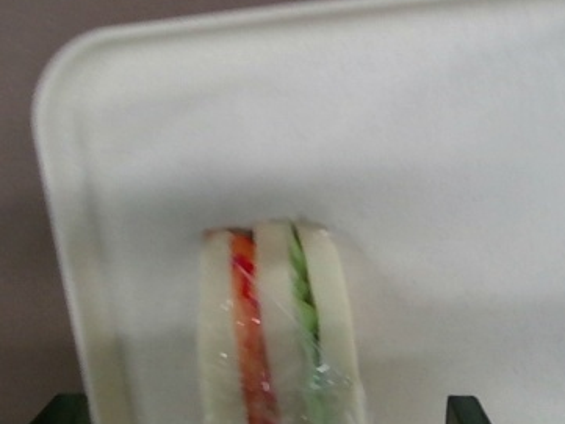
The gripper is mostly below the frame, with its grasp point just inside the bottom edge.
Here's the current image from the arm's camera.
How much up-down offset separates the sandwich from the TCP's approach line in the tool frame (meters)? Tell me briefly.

You need 0.012 m down.

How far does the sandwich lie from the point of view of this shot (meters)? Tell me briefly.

Maybe 0.187 m.

